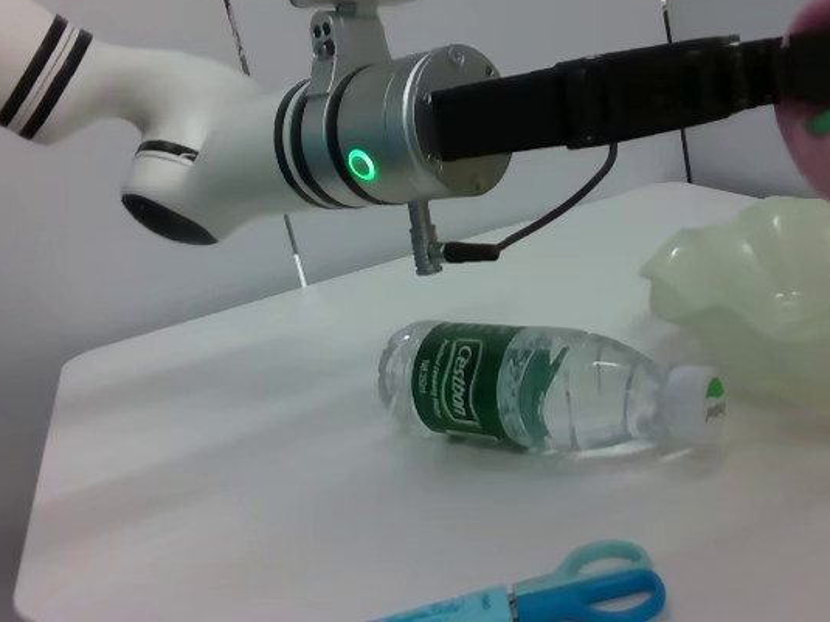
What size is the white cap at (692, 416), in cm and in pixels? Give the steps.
Actual size ≈ 3.5 cm
Edges: (692, 366), (692, 445)
Apparent size = 445 - 366 = 79 px
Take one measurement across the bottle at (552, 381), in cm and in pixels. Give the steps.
Actual size ≈ 5.8 cm
Edges: (548, 451), (555, 330)
Apparent size = √((555 - 548)² + (451 - 330)²) = 121 px
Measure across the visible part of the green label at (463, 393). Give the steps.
Actual size ≈ 5.5 cm
Edges: (460, 432), (469, 324)
Apparent size = √((469 - 460)² + (432 - 324)²) = 108 px
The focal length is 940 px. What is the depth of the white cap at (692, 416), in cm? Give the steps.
Depth = focal length × actual size / apparent size = 940 × 3.5 / 79 = 41.6 cm
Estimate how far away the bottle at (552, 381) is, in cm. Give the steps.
Depth = focal length × actual size / apparent size = 940 × 5.8 / 121 = 45.1 cm
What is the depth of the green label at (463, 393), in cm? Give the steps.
Depth = focal length × actual size / apparent size = 940 × 5.5 / 108 = 47.9 cm
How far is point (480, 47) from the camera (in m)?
0.873
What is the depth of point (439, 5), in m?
0.852
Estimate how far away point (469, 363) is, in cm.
46.5
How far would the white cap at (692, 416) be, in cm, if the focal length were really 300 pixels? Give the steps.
Depth = focal length × actual size / apparent size = 300 × 3.5 / 79 = 13.3 cm
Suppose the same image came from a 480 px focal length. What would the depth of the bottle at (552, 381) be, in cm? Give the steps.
Depth = focal length × actual size / apparent size = 480 × 5.8 / 121 = 23.0 cm
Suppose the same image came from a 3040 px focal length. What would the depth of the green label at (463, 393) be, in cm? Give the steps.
Depth = focal length × actual size / apparent size = 3040 × 5.5 / 108 = 154.8 cm
